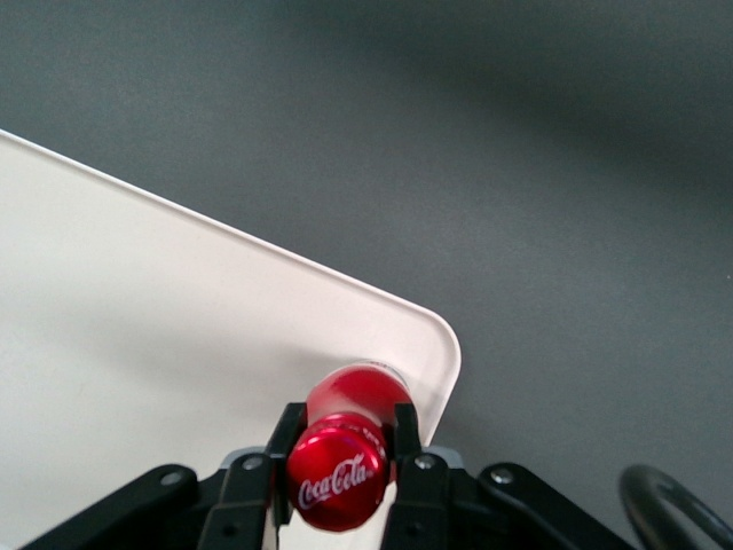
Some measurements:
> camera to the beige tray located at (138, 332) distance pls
about 29.7 centimetres
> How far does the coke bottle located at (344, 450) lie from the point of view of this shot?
about 11.4 centimetres
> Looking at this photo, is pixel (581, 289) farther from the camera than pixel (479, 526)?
yes
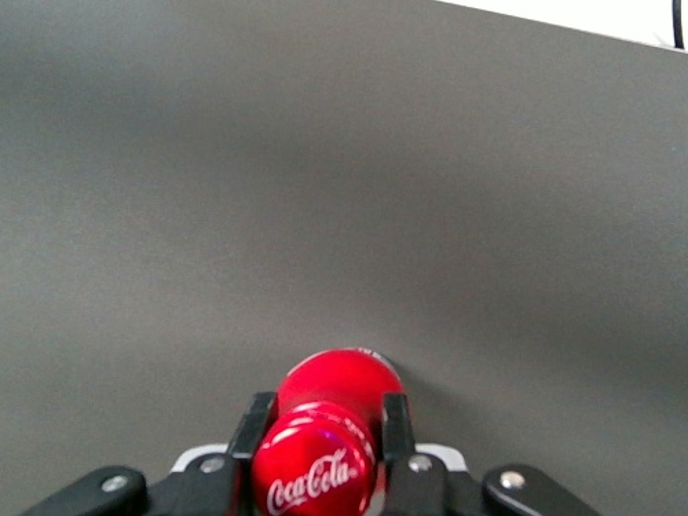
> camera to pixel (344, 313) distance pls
about 30.0 centimetres
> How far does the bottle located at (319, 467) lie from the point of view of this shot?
about 11.7 centimetres
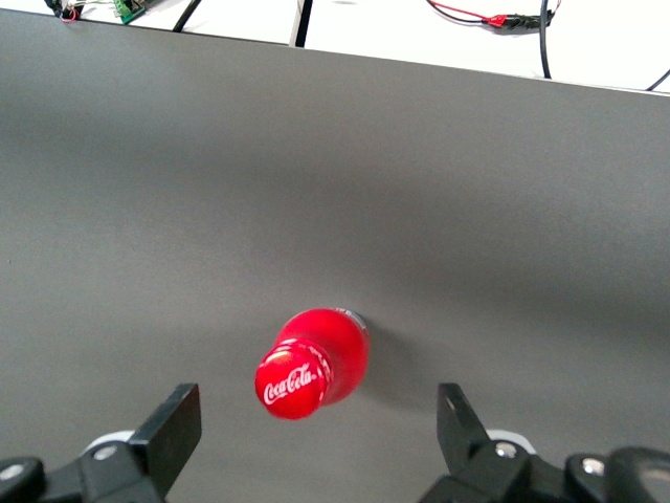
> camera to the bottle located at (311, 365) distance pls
about 14.7 centimetres
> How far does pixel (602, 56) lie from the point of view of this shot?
about 34.6 centimetres
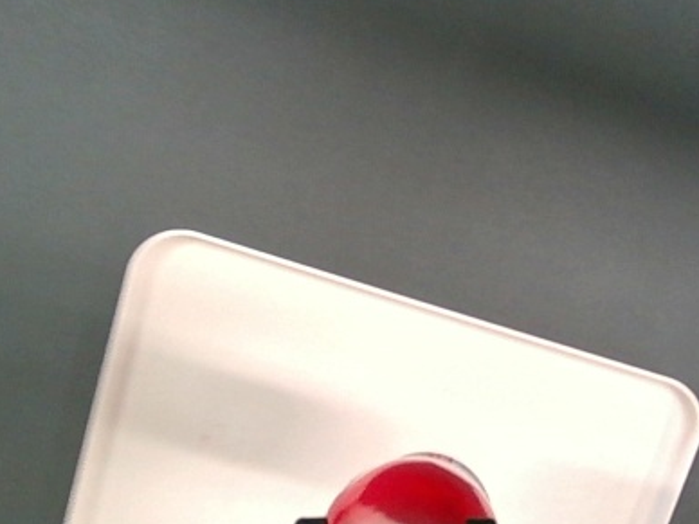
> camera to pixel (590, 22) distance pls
about 42.2 centimetres
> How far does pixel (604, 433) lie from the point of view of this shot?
about 44.0 centimetres
